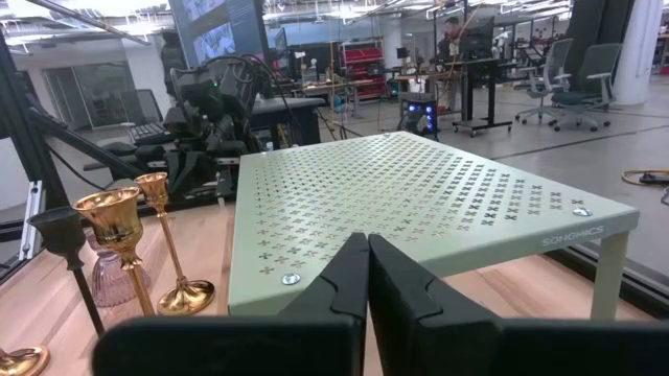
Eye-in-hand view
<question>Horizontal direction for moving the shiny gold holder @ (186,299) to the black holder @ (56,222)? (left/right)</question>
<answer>left</answer>
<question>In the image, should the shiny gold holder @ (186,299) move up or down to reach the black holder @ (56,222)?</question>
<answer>up</answer>
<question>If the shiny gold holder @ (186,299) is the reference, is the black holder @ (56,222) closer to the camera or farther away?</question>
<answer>closer</answer>
